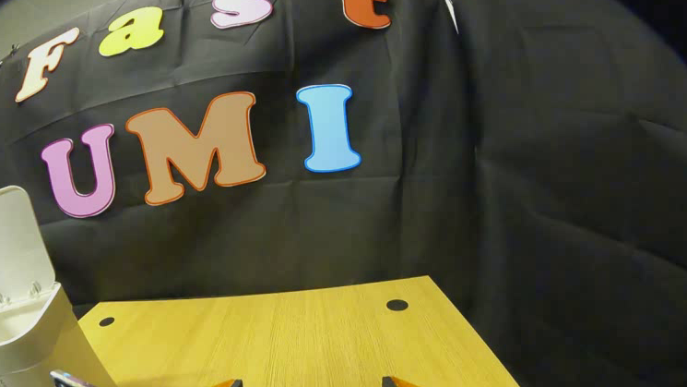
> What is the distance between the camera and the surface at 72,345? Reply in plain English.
The camera is separated from the surface at 72,345 by 24.3 cm.
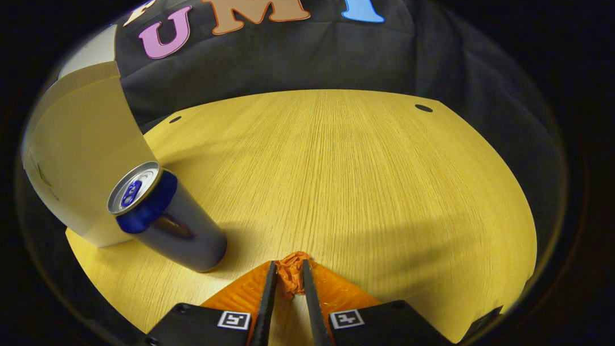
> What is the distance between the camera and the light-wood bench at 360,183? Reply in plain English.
The camera is separated from the light-wood bench at 360,183 by 22.9 cm.
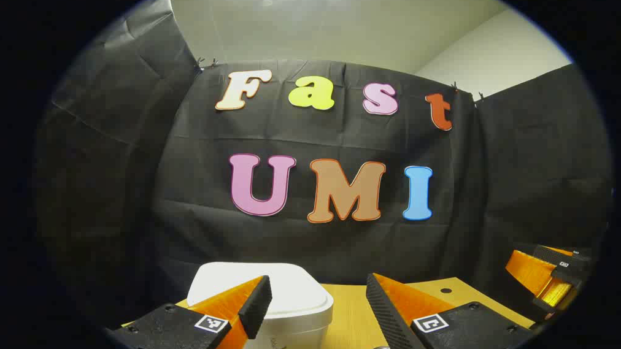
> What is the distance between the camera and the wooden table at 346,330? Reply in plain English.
The camera is separated from the wooden table at 346,330 by 36.5 cm.
